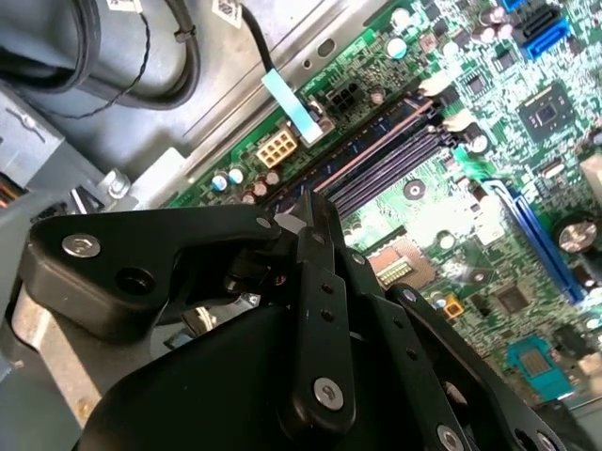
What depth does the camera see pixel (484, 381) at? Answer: 3.5 in
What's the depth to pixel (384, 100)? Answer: 6.7 in
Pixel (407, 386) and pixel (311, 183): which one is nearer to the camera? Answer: Pixel (407, 386)
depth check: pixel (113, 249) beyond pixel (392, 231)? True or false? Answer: False
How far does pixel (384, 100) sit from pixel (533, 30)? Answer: 2.7 in
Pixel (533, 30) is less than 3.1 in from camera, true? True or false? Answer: False
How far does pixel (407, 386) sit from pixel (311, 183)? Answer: 4.5 in
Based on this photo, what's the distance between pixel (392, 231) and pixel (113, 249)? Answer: 6.7 in
